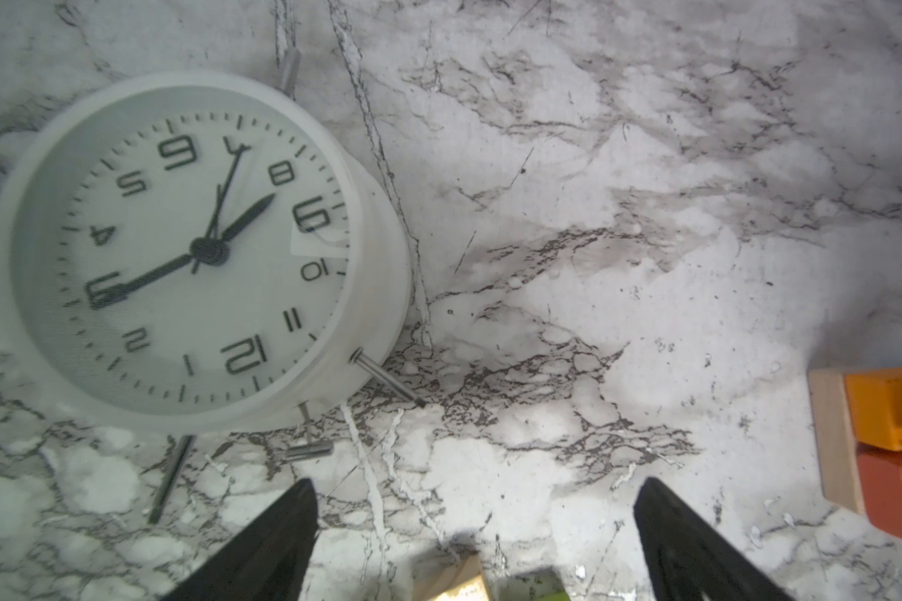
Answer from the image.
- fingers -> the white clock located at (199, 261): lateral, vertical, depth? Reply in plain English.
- Travel 0.083 m to the left, 0.053 m up and 0.038 m forward.
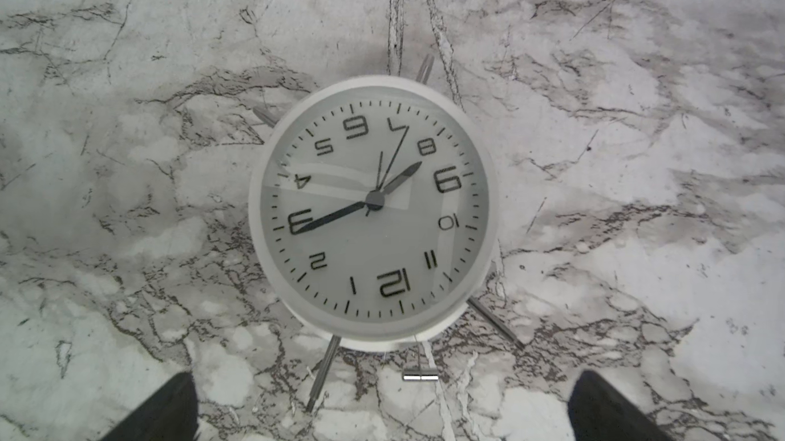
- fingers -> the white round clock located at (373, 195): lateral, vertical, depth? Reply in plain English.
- Travel 0.001 m to the left, 0.010 m up and 0.078 m forward.
